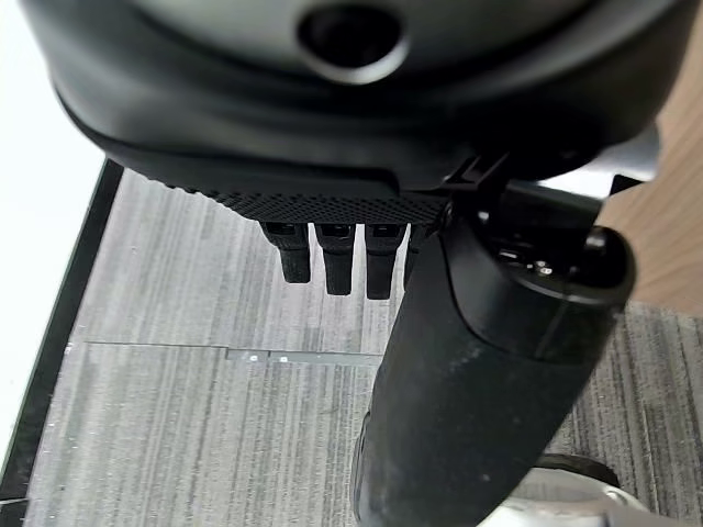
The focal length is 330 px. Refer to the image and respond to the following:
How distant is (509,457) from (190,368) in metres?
0.62

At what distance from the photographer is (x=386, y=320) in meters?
0.57

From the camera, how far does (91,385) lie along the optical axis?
603 millimetres

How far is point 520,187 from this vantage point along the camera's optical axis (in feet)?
0.21

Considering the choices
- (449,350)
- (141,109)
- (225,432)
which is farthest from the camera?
(225,432)

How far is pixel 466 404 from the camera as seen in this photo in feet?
0.27

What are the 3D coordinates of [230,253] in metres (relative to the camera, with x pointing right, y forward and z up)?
(-0.272, 0.665, 0.045)

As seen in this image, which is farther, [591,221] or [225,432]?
[225,432]

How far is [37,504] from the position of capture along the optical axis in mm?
551

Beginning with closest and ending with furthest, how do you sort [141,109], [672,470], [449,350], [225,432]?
1. [141,109]
2. [449,350]
3. [672,470]
4. [225,432]

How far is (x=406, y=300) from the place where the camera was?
9.1cm

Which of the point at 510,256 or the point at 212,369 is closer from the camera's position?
the point at 510,256

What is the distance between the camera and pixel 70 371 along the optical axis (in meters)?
0.62

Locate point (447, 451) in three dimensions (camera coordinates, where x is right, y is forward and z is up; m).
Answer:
(0.022, 0.089, -0.047)

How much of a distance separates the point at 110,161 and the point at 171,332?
1.408 ft

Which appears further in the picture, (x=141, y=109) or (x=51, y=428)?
(x=51, y=428)

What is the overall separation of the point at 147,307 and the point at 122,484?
29.6cm

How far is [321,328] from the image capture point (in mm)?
590

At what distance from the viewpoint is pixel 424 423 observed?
0.09 m

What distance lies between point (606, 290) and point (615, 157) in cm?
2.4

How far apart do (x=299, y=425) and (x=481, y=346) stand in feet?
1.77

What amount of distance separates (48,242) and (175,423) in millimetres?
420

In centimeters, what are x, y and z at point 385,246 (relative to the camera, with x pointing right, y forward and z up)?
(0.7, 12.3, 1.1)
